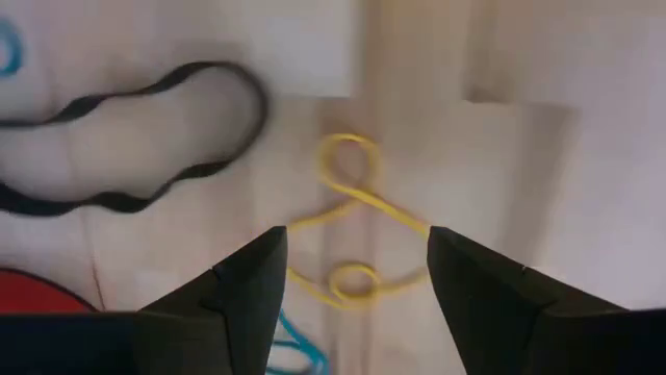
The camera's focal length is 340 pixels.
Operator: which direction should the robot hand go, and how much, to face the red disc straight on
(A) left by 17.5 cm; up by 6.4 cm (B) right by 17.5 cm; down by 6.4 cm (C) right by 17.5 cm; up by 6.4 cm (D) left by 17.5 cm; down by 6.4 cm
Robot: D
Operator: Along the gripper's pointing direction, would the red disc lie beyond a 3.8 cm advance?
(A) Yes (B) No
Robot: A
